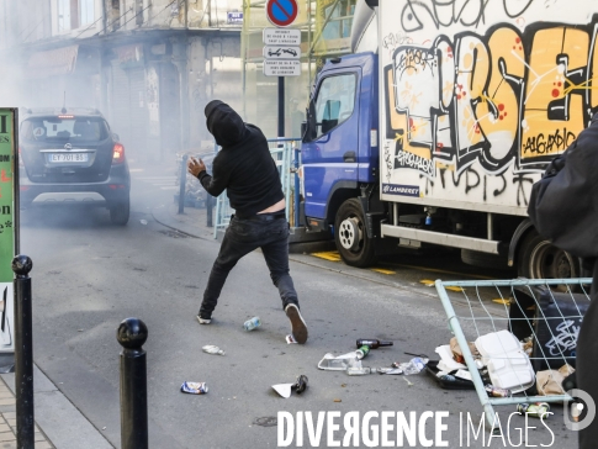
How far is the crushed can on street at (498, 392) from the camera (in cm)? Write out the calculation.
Edge pixels: (484, 386), (509, 394)
Actual size ≈ 13.4 cm
Size in pixels = √((509 - 484)² + (394 - 386)²) = 26 px
Focal length ≈ 900 px
Depth = focal length · actual size / size in pixels = 900 · 13.4 / 26 = 463.8 cm
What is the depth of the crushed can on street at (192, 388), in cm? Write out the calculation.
Edge pixels: (180, 387), (208, 388)
Actual size ≈ 16.8 cm
Size in pixels = √((208 - 180)² + (388 - 387)²) = 28 px
Depth = focal length · actual size / size in pixels = 900 · 16.8 / 28 = 540.0 cm
